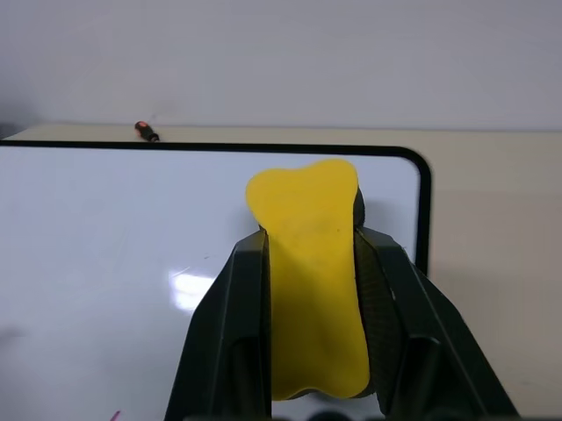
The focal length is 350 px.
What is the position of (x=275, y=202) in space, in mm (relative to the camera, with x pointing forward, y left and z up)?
(104, 0, 2)

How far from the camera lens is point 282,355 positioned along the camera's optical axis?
0.287 ft

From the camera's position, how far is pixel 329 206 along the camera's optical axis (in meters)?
0.099

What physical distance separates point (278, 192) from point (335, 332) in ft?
0.141

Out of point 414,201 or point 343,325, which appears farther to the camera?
point 414,201

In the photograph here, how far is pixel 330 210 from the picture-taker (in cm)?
9.8

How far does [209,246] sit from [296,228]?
0.058 meters

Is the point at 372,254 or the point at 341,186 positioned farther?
the point at 341,186

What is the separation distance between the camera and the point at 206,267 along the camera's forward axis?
14.1cm

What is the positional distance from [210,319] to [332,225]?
4.5 cm

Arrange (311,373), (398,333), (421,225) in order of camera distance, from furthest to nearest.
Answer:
(421,225)
(311,373)
(398,333)

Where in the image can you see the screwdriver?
[147,130]

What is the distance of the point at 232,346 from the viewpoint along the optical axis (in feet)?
0.198

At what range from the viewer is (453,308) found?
67 mm

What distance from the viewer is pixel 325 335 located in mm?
88

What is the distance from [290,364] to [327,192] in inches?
1.88

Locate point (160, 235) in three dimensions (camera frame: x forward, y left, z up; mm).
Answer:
(153, 51, -11)

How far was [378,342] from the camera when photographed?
0.073 meters
